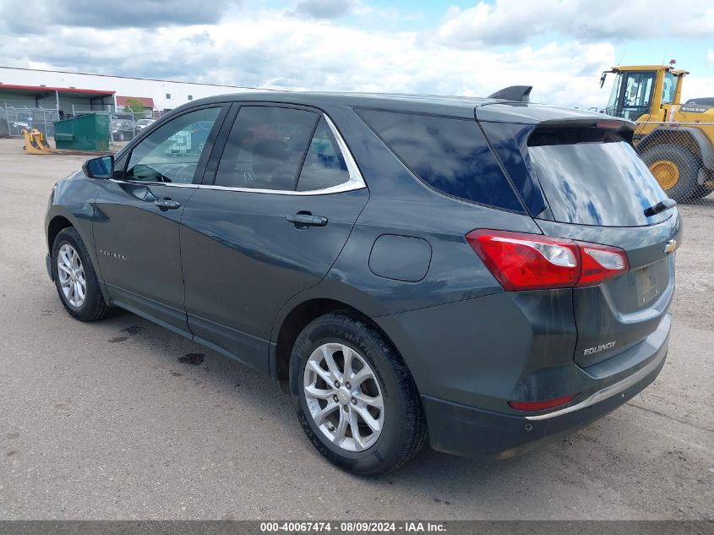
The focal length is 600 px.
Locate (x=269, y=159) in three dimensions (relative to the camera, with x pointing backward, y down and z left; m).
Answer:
(-3.32, -0.60, 0.49)

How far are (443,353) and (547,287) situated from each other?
0.50 meters

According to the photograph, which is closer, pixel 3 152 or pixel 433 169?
pixel 433 169

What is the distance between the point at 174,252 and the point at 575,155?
2379mm

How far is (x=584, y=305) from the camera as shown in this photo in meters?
2.38

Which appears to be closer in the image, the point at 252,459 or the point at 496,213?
the point at 496,213

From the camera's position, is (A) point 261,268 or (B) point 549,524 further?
(A) point 261,268

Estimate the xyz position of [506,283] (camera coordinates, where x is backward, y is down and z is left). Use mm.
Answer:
(-2326, 62, -579)

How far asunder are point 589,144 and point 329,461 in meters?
2.00

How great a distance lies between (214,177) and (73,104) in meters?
56.3

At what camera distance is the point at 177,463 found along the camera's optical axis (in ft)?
9.85

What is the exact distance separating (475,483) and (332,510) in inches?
29.2

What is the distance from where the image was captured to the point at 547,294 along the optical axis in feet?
7.58

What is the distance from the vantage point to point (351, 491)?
112 inches

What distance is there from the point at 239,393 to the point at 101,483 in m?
1.12

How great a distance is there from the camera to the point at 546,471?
3061 millimetres

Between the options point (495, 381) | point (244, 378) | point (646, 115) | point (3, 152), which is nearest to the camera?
point (495, 381)

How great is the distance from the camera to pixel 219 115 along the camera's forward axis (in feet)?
12.0

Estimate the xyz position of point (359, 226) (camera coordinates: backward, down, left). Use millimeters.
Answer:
(-2756, -186, -12)

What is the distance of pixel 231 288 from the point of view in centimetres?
337

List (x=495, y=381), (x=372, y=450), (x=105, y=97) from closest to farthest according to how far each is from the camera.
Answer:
(x=495, y=381) < (x=372, y=450) < (x=105, y=97)

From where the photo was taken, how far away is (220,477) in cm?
290

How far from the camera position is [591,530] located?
261cm
